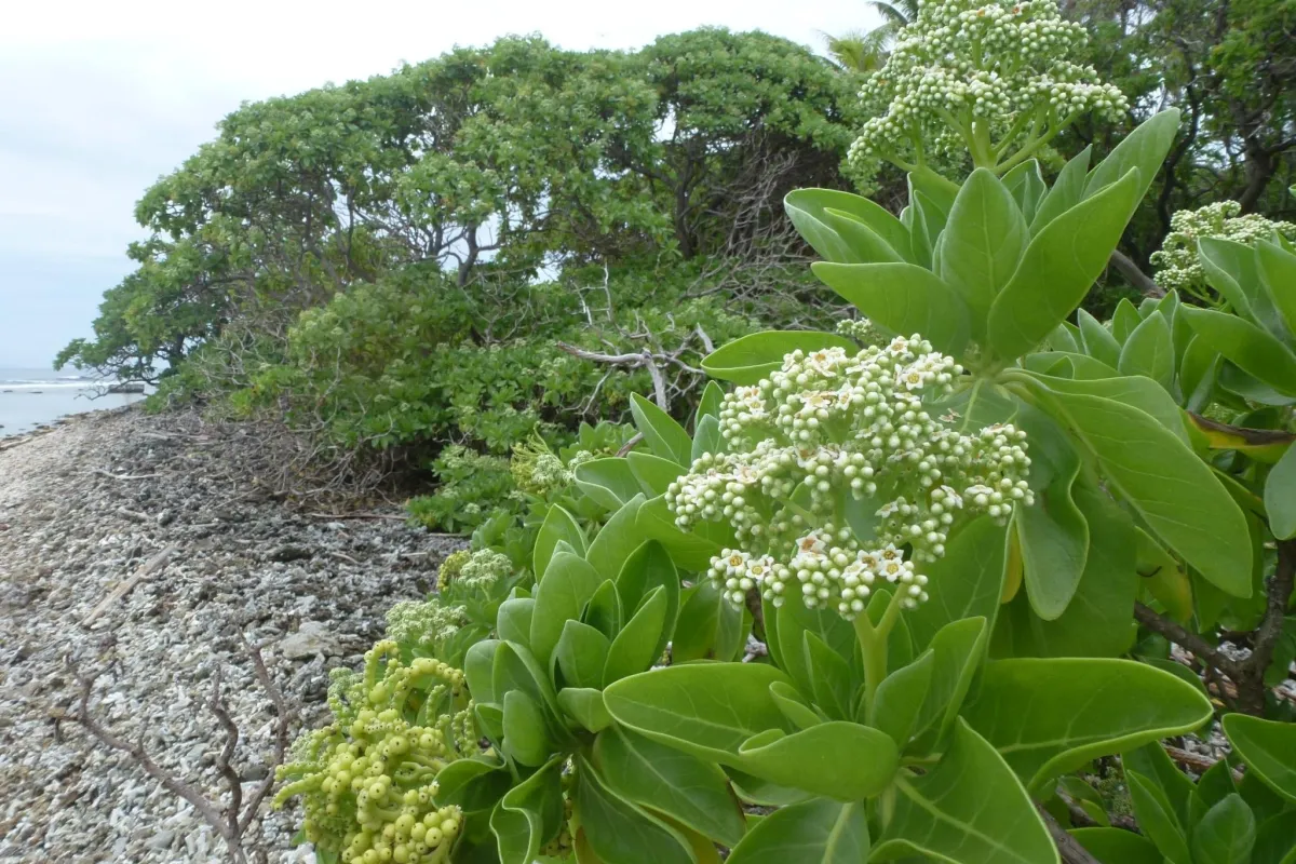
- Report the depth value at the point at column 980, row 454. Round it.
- 38cm.
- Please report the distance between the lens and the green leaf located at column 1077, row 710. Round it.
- 35cm.
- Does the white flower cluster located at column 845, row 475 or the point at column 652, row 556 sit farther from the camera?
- The point at column 652, row 556.
